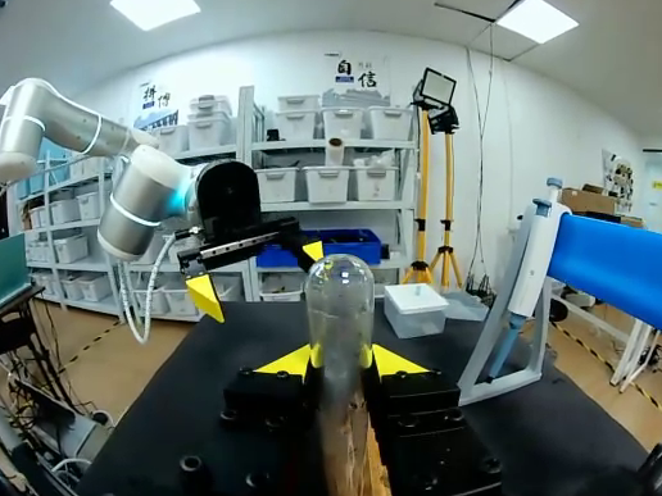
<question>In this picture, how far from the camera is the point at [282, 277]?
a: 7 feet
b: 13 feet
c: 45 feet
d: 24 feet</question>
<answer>a</answer>
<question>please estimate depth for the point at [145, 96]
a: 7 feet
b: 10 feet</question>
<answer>a</answer>
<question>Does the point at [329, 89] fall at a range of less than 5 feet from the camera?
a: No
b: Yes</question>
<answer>a</answer>
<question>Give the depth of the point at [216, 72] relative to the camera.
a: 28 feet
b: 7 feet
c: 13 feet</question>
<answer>b</answer>
